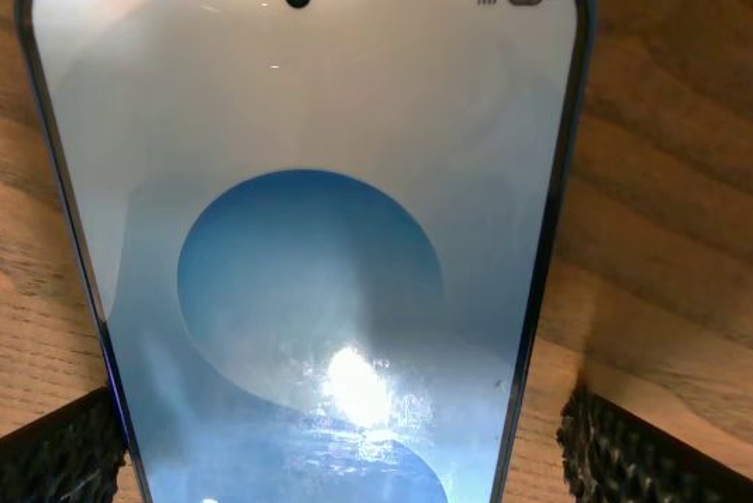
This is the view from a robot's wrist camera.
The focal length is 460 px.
the phone at pixel (310, 147) from gripper fingertips: 5.8 cm
